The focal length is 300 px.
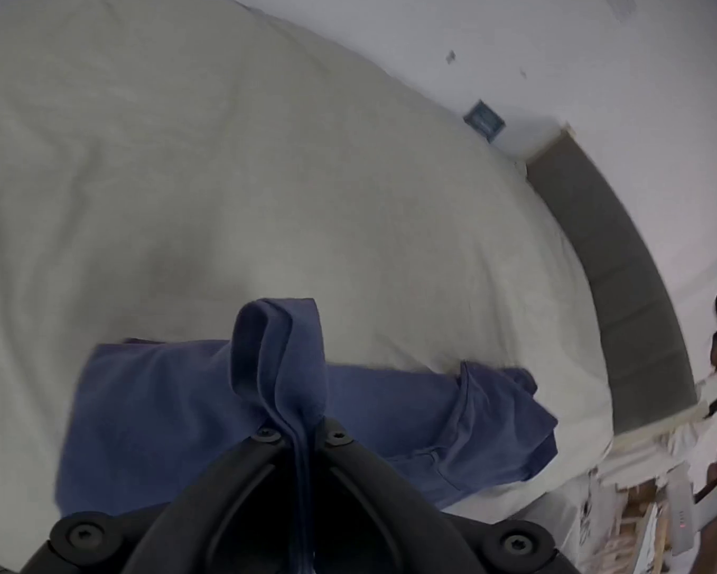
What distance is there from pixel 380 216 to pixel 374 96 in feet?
1.344

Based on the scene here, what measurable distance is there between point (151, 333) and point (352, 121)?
1.460 ft

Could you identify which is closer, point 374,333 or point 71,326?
point 71,326

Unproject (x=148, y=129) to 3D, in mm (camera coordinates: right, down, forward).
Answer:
(-206, -162, 225)

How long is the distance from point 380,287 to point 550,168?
1.184m

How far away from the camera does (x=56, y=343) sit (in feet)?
0.398

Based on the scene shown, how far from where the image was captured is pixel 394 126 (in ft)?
1.818

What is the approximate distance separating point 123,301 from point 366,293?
0.704 ft

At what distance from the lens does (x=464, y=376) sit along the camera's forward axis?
1.006 ft

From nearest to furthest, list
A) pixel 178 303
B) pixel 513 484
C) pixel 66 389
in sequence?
pixel 66 389
pixel 178 303
pixel 513 484

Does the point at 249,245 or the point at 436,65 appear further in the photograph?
the point at 436,65

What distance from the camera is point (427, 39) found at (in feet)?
2.608

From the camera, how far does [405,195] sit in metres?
0.430

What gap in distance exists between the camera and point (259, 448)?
8.0cm

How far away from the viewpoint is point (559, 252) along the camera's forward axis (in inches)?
33.49

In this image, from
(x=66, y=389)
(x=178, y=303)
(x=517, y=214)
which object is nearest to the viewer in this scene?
(x=66, y=389)

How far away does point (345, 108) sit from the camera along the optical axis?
0.471m

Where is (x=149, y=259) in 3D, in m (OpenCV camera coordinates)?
(-0.153, -0.021, 0.184)

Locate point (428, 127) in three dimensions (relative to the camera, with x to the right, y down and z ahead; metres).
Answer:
(0.188, -0.398, 0.688)

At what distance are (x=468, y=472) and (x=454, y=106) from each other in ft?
3.969

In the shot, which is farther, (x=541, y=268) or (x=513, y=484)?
(x=541, y=268)

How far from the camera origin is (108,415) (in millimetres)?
122

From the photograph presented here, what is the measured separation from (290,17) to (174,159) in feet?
2.817
